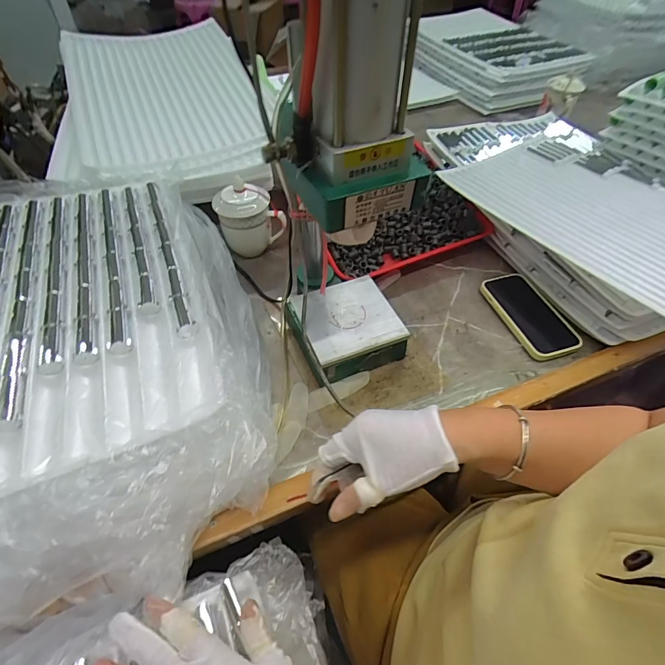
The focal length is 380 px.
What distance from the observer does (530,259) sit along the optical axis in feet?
1.917

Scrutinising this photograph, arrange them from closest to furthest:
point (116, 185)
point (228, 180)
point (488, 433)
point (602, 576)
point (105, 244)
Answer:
point (602, 576) < point (488, 433) < point (105, 244) < point (116, 185) < point (228, 180)

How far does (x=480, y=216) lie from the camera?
0.638m

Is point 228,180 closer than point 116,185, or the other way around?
point 116,185

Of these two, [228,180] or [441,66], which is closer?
[228,180]

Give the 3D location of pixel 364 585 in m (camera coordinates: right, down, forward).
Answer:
(0.036, 0.281, 0.418)

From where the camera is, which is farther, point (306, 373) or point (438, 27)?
point (438, 27)

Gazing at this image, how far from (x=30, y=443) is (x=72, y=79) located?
0.720 meters

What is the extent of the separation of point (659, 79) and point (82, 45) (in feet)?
3.559

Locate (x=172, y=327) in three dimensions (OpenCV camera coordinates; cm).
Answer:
(-16.1, -0.5, 37.8)

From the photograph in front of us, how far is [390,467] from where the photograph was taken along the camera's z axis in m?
0.293

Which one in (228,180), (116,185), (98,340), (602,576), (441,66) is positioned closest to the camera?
(602,576)

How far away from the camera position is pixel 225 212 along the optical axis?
1.831ft

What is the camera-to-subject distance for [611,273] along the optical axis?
0.698m

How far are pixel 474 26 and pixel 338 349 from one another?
1.271 meters

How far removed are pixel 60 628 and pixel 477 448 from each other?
343 mm

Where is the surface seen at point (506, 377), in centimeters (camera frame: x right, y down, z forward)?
(22.7, 5.9, 48.9)

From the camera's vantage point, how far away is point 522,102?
3.336ft

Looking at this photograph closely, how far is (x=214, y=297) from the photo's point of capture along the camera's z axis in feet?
1.517

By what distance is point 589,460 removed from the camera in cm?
30.8

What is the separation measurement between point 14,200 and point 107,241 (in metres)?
0.166

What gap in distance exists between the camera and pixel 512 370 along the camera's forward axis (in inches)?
19.49

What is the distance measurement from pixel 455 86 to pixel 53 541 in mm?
1254
